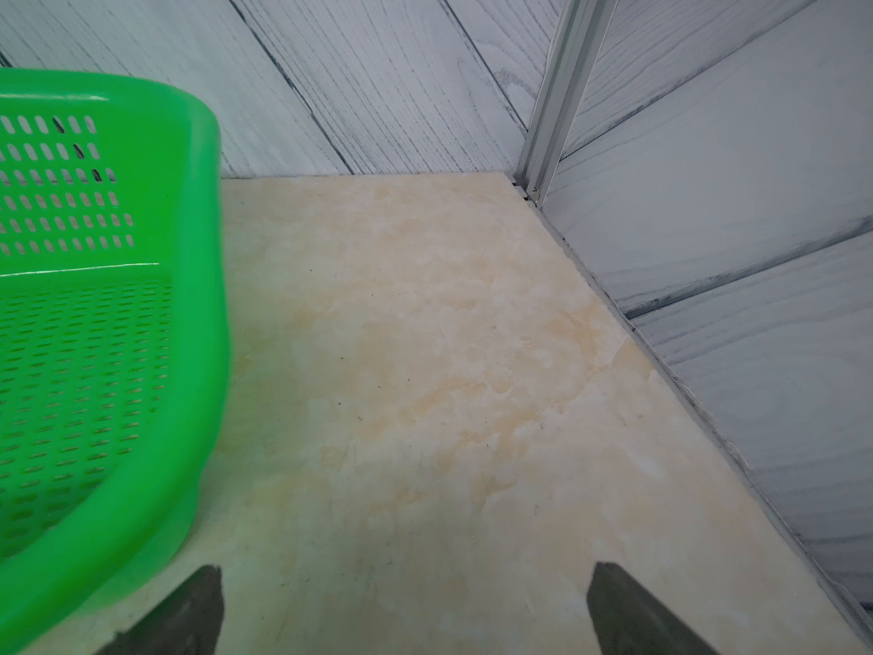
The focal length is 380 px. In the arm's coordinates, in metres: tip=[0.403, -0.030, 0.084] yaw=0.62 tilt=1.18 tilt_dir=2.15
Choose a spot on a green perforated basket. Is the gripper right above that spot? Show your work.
Green perforated basket: pixel (54, 320)
Spot straight below the gripper: (396, 620)
Gap right in the picture: about -0.201 m
Gap up in the picture: about 0.129 m
Picture right, in the arm's axes = (cos(yaw), sin(yaw)) = (cos(0.62), sin(0.62)) = (0.814, 0.581)
Picture up, in the arm's axes = (-sin(yaw), cos(yaw)) = (-0.581, 0.814)
Move = gap right * picture right + gap up * picture up = -0.201 * (0.814, 0.581) + 0.129 * (-0.581, 0.814) = (-0.239, -0.012) m
New position = tip + move = (0.403, -0.030) + (-0.239, -0.012) = (0.164, -0.042) m
Length of the move = sqrt((-0.239)^2 + (-0.012)^2) = 0.239 m
Lined up (within 0.02 m)? 0.239 >= 0.02, so no
